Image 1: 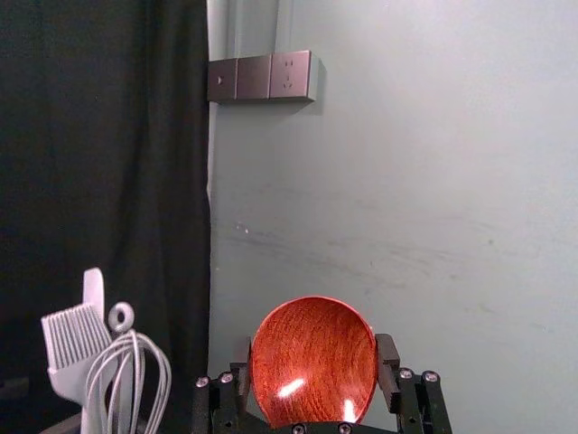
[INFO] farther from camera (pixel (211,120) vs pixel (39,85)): pixel (211,120)
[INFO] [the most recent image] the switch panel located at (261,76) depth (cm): 72.4
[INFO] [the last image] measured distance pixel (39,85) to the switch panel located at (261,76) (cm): 40.7
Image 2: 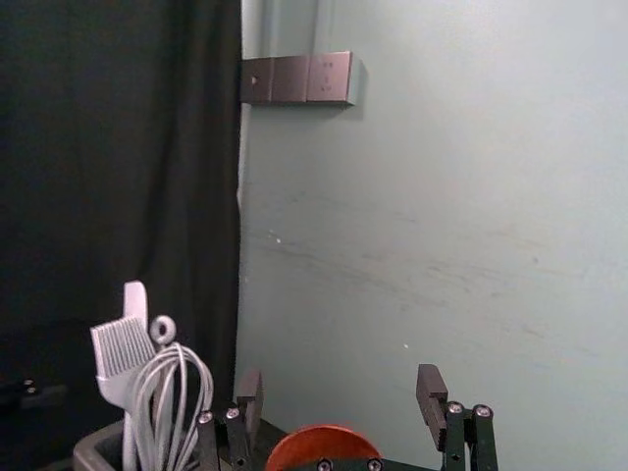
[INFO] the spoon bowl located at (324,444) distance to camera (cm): 19.0
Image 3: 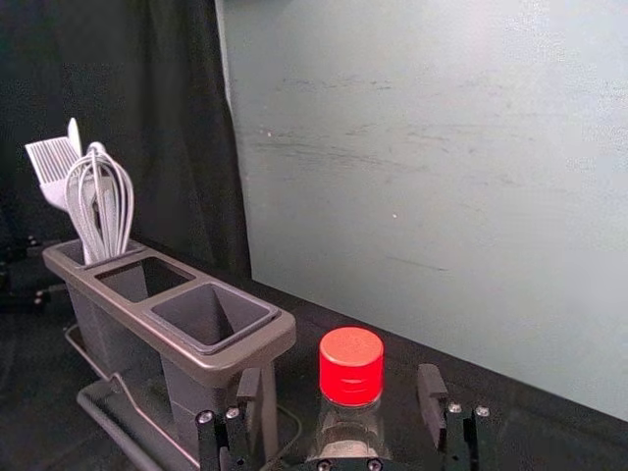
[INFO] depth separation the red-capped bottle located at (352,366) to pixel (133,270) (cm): 12.6
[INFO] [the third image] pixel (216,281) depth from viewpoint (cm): 25.4
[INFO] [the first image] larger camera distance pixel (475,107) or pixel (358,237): pixel (358,237)
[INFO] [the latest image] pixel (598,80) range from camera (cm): 50.7
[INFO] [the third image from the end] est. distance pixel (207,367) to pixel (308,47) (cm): 82.7
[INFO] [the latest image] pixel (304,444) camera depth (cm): 34.3
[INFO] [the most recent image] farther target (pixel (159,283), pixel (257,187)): pixel (257,187)
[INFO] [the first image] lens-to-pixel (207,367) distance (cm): 95.7
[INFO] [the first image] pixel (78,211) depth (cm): 72.0
